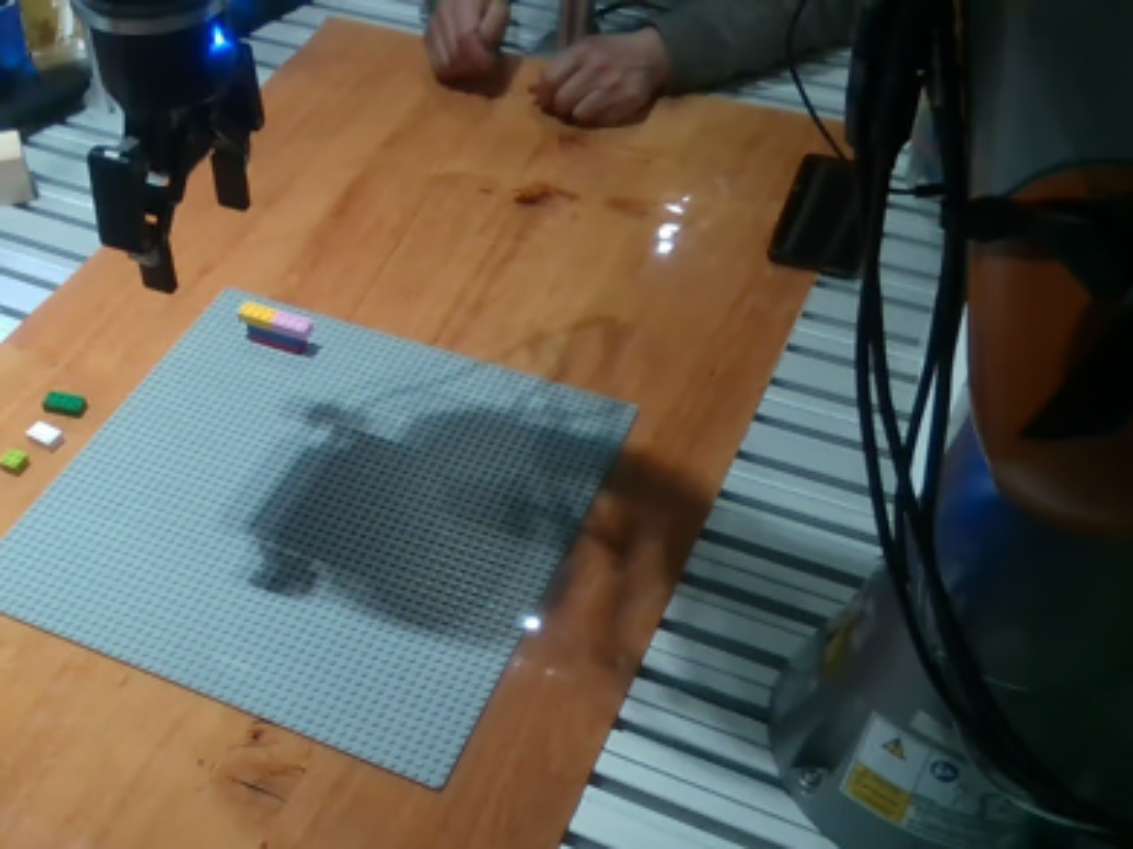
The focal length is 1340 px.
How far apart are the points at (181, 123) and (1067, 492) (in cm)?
49.8
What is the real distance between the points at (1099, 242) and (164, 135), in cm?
47.8
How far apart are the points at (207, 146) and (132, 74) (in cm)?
8.6
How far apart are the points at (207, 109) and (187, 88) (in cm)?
5.2
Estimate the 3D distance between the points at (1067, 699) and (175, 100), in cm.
55.5
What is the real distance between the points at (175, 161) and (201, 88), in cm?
5.0
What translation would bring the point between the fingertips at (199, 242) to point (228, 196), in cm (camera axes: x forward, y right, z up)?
2.0, 1.6, 3.4
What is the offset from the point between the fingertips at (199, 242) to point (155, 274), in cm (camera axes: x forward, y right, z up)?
-4.8, -2.0, -2.9
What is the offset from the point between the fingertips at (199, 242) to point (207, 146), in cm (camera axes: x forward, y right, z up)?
-4.8, 1.1, 4.7
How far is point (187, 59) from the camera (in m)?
0.710
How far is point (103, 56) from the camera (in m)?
0.721
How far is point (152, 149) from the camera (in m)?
0.744
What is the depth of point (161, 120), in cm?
74.2
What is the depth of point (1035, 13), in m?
0.467
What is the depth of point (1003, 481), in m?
0.533
